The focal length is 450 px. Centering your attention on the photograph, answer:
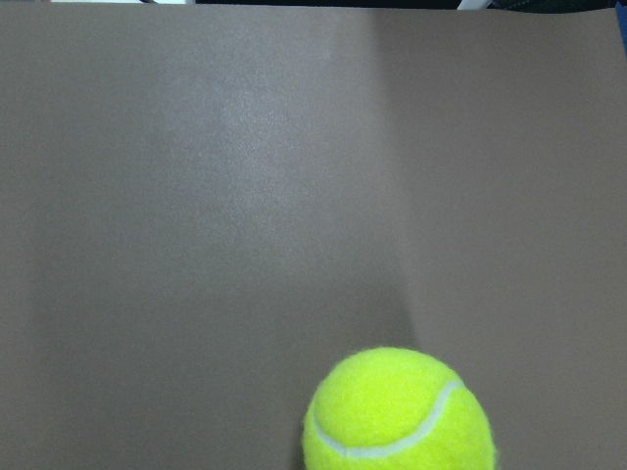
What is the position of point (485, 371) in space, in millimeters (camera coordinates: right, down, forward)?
(82, 66, 216)

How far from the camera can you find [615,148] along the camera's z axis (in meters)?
0.266

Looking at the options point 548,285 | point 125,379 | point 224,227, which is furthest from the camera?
point 548,285

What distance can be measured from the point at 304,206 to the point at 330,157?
0.030 m

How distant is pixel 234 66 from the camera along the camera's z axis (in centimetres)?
23.5

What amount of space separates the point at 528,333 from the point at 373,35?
0.180 meters

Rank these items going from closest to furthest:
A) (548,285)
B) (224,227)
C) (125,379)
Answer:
(125,379)
(224,227)
(548,285)

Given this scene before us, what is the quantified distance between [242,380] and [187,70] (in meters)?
0.154

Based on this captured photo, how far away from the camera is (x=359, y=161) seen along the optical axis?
0.766 ft

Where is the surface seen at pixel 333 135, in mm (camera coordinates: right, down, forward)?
(10, -51, 235)

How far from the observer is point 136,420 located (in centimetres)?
18.4

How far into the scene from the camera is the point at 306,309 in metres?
0.208

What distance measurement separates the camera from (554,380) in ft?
0.726

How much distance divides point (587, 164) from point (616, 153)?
0.023 meters

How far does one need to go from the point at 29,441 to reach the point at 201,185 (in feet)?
0.410

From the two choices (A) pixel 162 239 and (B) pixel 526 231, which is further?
(B) pixel 526 231

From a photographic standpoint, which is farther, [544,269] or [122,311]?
[544,269]

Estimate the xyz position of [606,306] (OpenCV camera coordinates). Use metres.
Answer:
(0.154, 0.039, 0.237)

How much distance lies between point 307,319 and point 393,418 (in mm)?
74

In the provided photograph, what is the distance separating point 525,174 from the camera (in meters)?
0.250

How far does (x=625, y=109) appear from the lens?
0.904 feet

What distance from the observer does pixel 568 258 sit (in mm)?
241

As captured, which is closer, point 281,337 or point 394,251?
point 281,337
